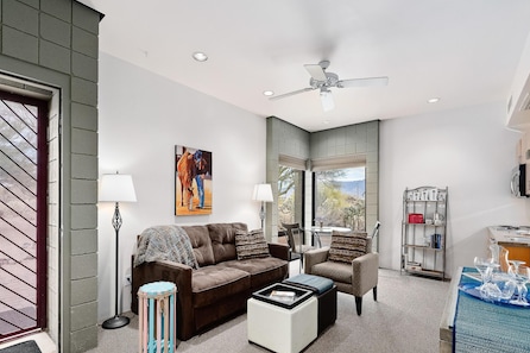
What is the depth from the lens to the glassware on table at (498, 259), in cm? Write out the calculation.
Edges: (498, 243), (499, 271)
Real size parallel to the image plane ≈ 17.3 cm
Apparent size = √((499 − 498)² + (271 − 243)²) = 28 px
Focal length ≈ 290 px
Depth = focal length × real size / apparent size = 290 × 17.3 / 28 = 179.2 cm
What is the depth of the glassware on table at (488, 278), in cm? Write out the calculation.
Edges: (485, 258), (490, 299)
Real size parallel to the image plane ≈ 22.6 cm
Apparent size = √((490 − 485)² + (299 − 258)²) = 41 px
Depth = focal length × real size / apparent size = 290 × 22.6 / 41 = 159.9 cm
